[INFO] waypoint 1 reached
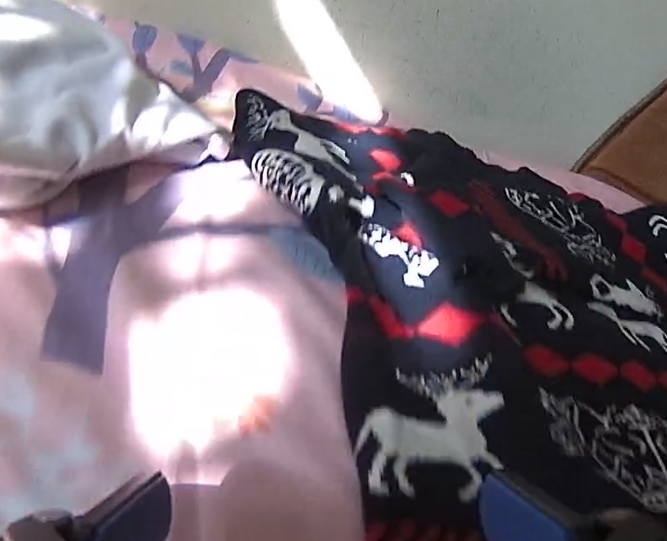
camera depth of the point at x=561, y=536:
93 mm.
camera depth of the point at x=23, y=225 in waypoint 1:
245 mm.
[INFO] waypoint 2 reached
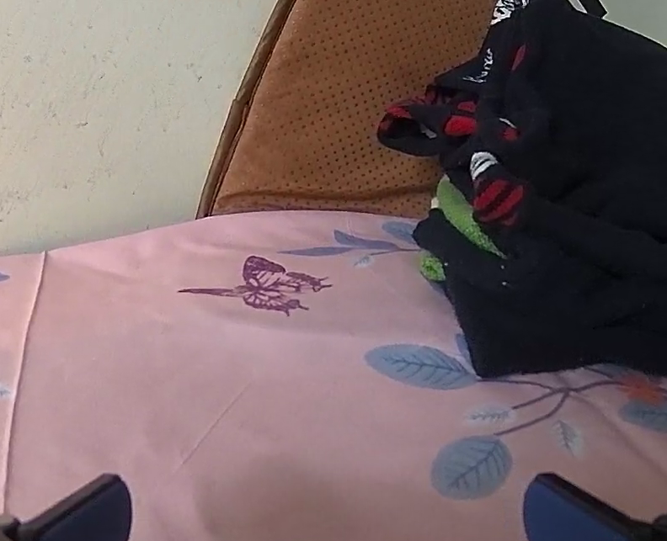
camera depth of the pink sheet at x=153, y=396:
242 mm.
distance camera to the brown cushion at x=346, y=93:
404 mm.
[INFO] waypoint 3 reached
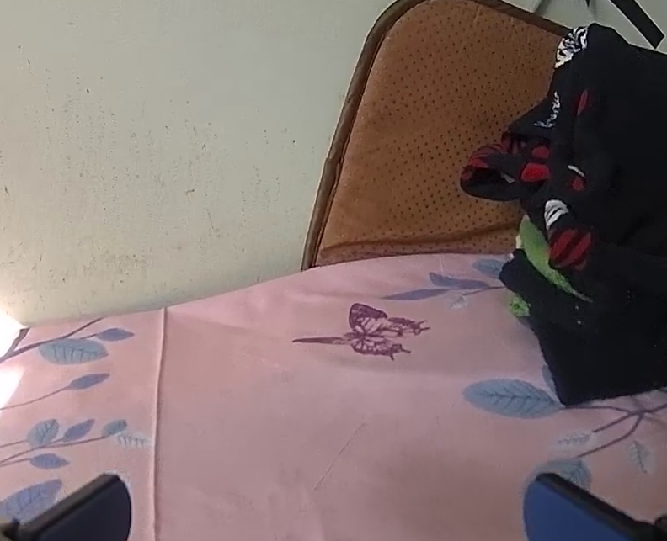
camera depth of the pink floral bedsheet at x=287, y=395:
316 mm.
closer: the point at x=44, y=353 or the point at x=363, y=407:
The point at x=363, y=407.
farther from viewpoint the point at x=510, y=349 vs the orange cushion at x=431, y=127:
The orange cushion at x=431, y=127.
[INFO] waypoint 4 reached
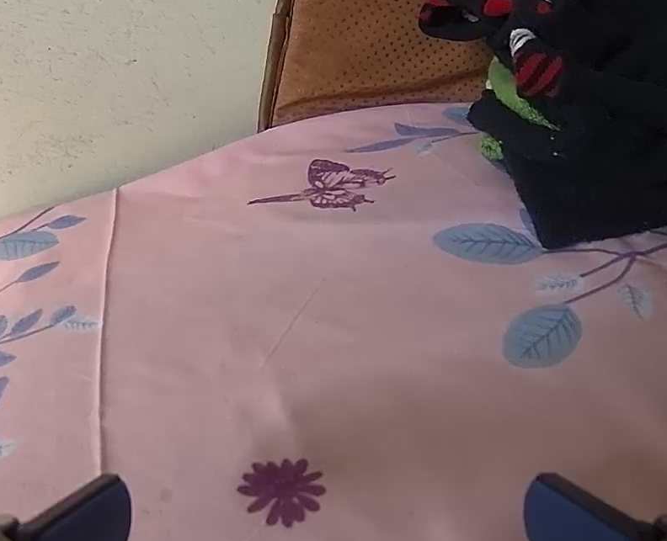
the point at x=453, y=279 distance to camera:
259 mm.
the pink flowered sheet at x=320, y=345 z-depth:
235 mm.
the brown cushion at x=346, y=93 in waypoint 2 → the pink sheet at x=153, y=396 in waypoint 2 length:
247 mm.
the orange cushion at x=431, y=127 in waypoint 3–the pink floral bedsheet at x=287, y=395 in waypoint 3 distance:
223 mm.
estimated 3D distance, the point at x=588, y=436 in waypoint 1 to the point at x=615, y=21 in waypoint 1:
422 mm.
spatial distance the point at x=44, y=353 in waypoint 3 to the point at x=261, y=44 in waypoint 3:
249 mm.
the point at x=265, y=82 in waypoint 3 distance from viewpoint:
406 mm.
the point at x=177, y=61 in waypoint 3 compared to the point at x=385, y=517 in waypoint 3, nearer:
The point at x=385, y=517 in waypoint 3.
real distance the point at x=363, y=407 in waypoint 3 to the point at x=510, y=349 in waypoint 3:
94 mm.
